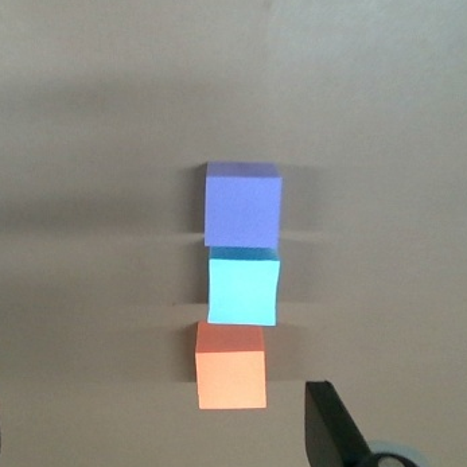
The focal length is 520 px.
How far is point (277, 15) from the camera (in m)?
0.428
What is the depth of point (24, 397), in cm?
56.0
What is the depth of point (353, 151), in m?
0.459
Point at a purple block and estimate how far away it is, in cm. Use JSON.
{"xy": [244, 191], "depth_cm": 41.5}
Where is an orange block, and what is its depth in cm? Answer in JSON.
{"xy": [229, 350], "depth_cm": 46.7}
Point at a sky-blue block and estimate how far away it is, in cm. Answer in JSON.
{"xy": [244, 273], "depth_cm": 43.8}
